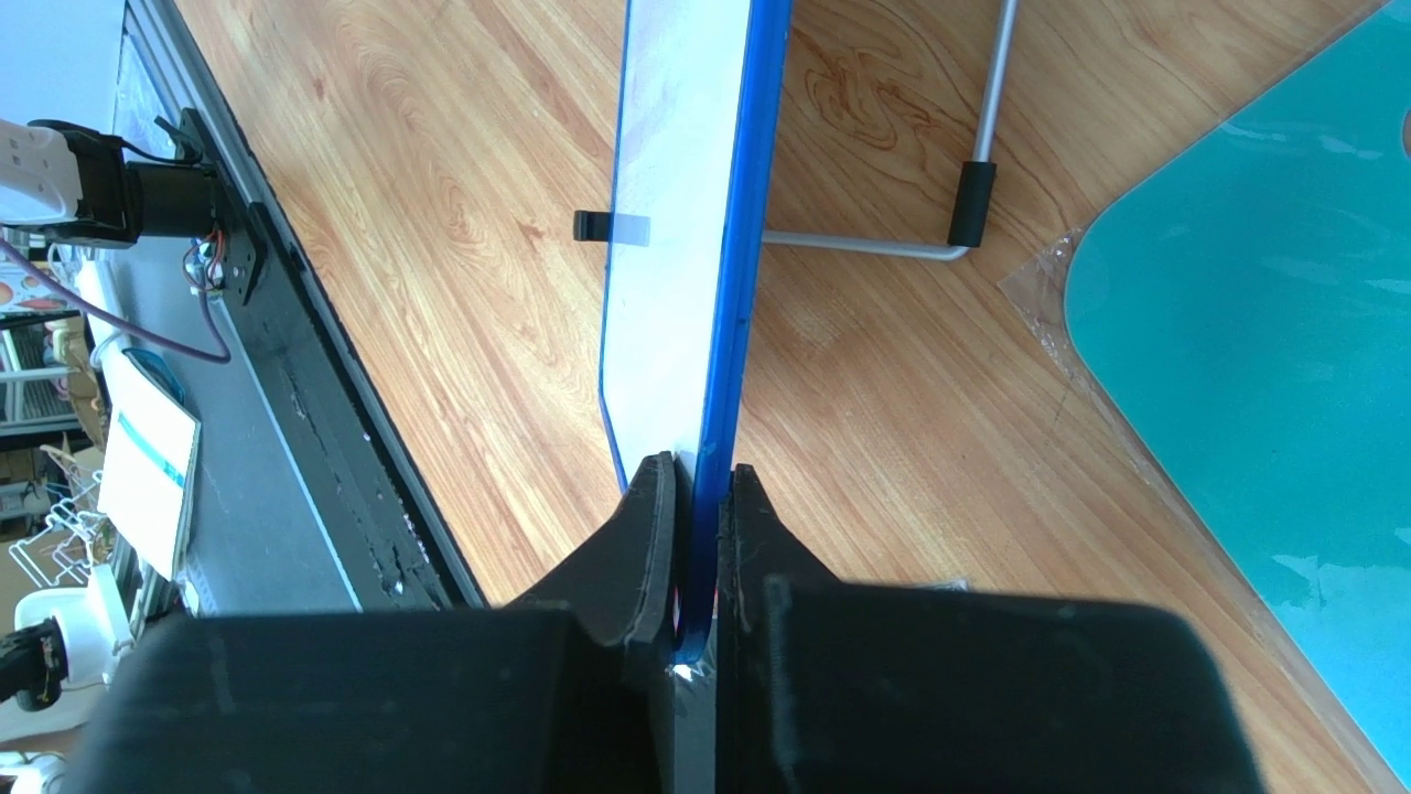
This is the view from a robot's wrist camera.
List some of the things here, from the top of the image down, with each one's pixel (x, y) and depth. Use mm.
1. grey metal wire stand: [970, 210], 229 mm
2. teal plastic mat: [1245, 308], 191 mm
3. white notebook: [150, 453], 830 mm

